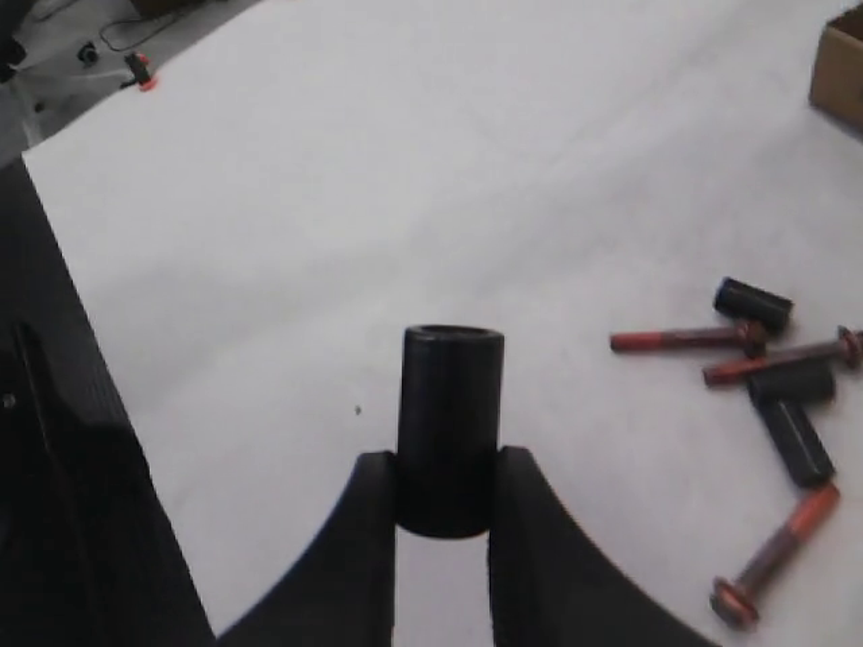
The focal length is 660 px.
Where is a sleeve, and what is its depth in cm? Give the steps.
Position in the image: (452, 391)
Edge pixels: (399, 428), (498, 435)
Size in the image = √((498 − 399)² + (435 − 428)²) = 99 px
True size ≈ 1.7 cm
Depth = focal length × true size ÷ size in the image = 660 × 1.7 ÷ 99 = 11.3 cm
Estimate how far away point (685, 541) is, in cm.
29.9
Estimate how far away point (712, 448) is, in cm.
31.9
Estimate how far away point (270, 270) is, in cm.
46.2
